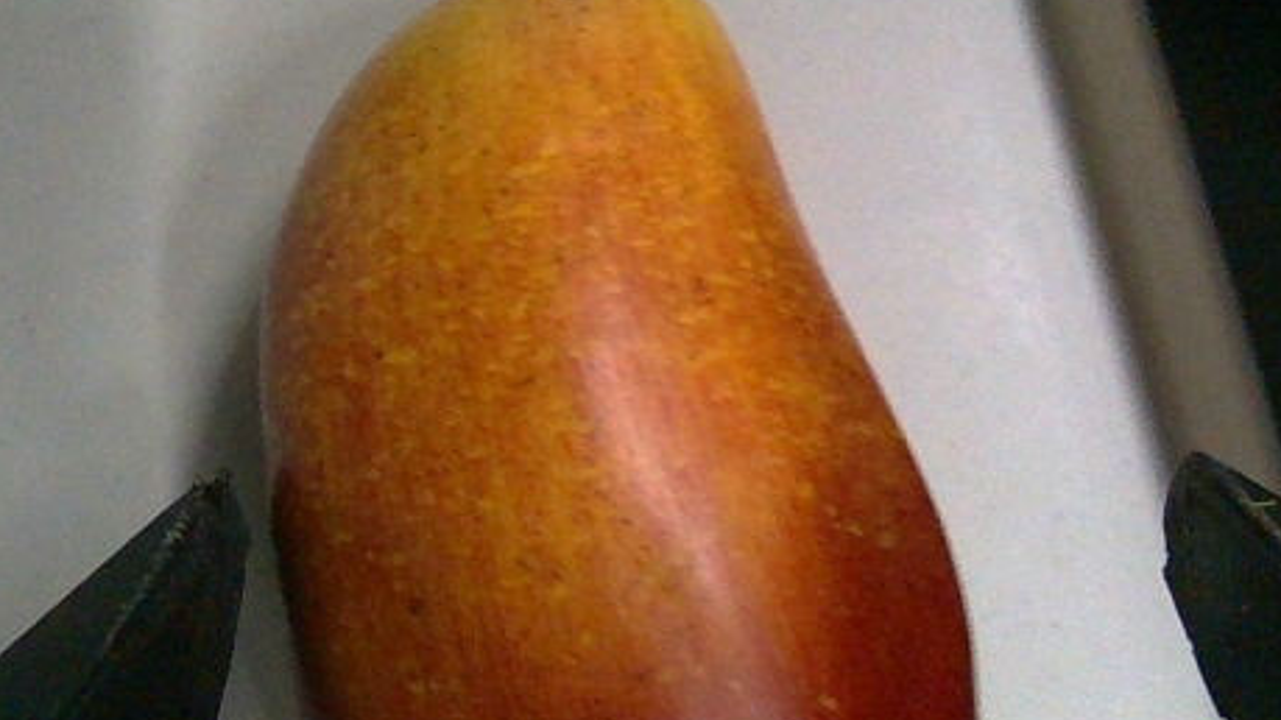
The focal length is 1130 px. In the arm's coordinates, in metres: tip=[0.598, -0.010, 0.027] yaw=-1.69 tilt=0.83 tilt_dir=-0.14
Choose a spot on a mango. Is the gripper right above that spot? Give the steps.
Mango: at (601, 500)
Going straight down, the gripper lands at: (697, 525)
Offset right in the picture ≈ -0.009 m
Offset up in the picture ≈ 0.001 m
Picture right, in the arm's axes = (cos(yaw), sin(yaw)) = (cos(-1.69), sin(-1.69)) = (-0.119, -0.993)
Picture up, in the arm's axes = (-sin(yaw), cos(yaw)) = (0.993, -0.119)
Move = offset right × picture right + offset up × picture up = -0.009 × (-0.119, -0.993) + 0.001 × (0.993, -0.119) = (0.002, 0.009) m
Target = tip + move = (0.598, -0.010) + (0.002, 0.009) = (0.600, -0.001) m
Distance to move = √(0.002² + 0.009²) = 0.009 m
Lined up (within 0.02 m)? 0.009 < 0.02, so yes
